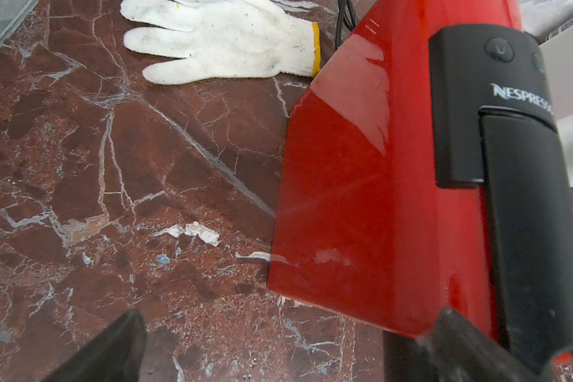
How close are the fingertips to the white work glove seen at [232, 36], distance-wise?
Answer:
289mm
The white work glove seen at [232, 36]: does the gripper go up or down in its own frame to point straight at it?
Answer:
up
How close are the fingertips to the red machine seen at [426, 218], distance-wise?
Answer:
65mm
